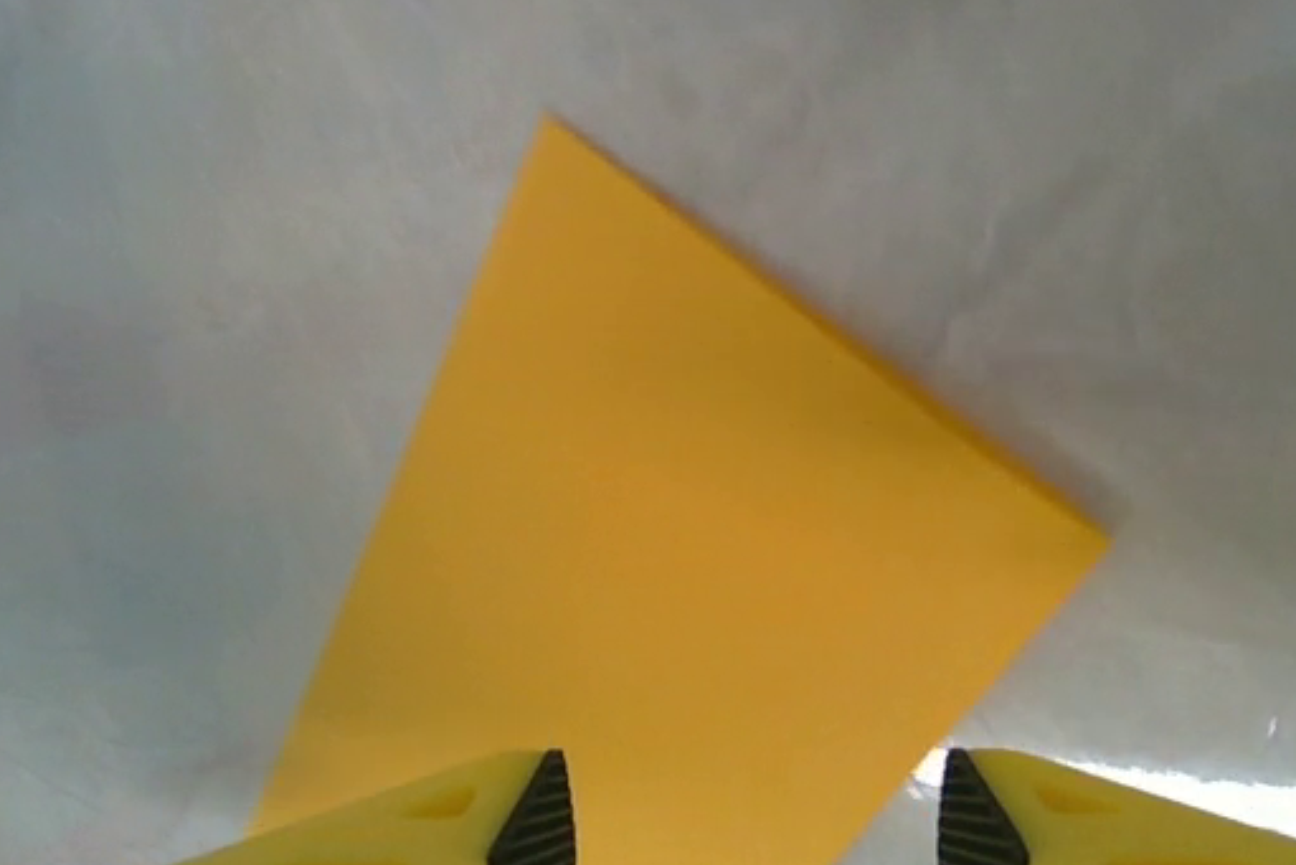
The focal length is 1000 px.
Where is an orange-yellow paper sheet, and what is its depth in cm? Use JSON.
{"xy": [686, 549], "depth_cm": 14.6}
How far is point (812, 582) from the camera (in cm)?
13.8
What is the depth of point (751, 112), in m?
0.128
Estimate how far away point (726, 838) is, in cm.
15.4
